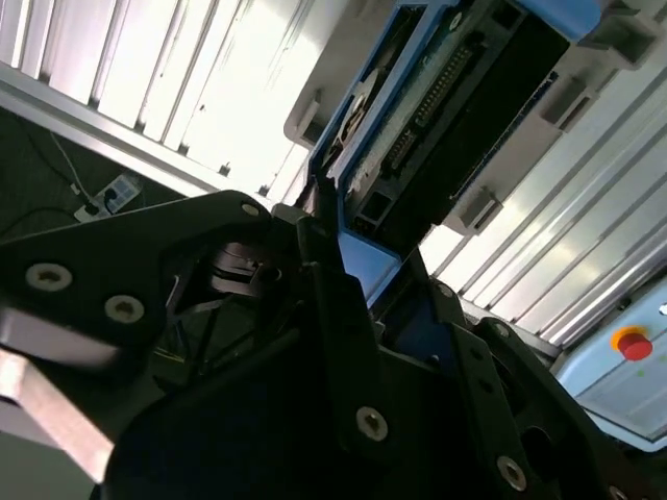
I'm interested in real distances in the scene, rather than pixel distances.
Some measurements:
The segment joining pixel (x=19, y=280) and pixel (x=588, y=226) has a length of eighteen inches.
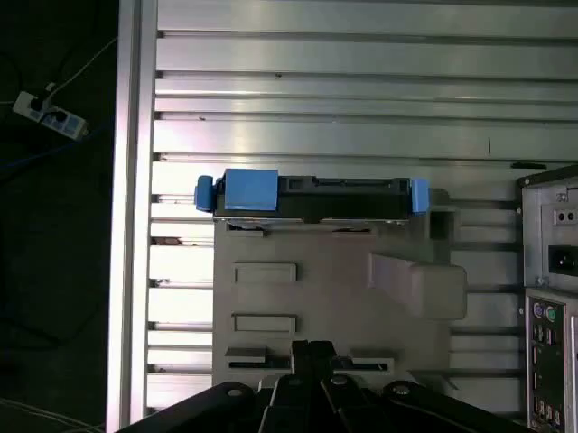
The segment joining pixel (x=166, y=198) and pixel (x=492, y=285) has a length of thirteen inches.
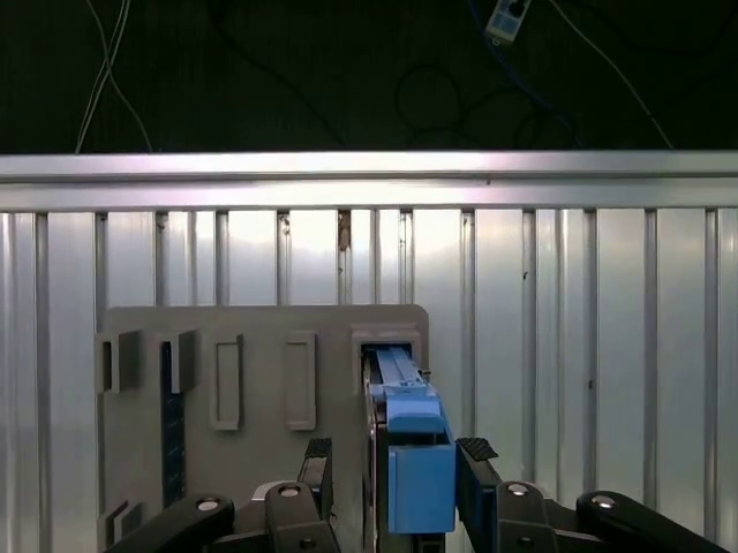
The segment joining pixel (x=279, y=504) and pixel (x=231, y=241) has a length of nine inches.
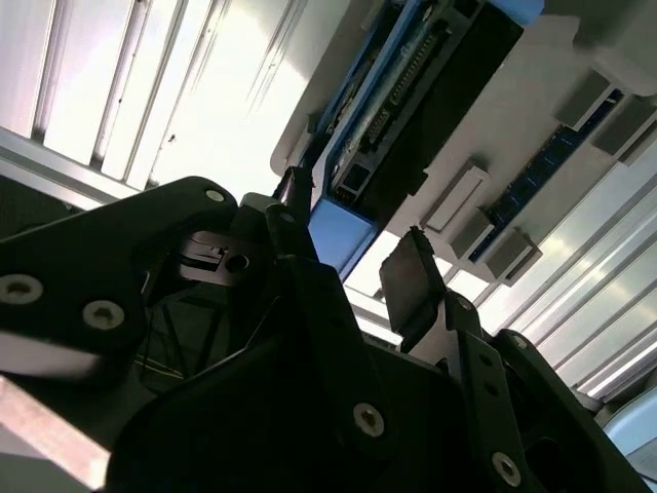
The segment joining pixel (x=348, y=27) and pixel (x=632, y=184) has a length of nine inches.
